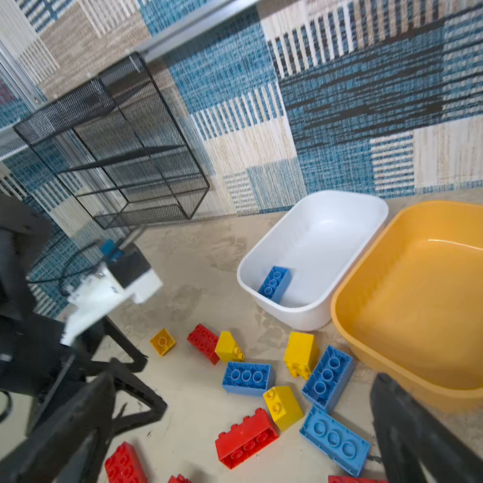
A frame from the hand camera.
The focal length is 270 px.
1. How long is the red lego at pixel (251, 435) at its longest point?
67 millimeters
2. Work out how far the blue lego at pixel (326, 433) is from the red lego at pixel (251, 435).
79 millimeters
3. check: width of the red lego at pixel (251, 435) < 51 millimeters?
yes
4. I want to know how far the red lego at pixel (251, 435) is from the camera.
291 millimeters
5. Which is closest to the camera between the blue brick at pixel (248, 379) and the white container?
the blue brick
